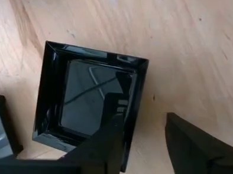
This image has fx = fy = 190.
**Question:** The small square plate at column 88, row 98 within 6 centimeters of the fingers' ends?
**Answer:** Yes.

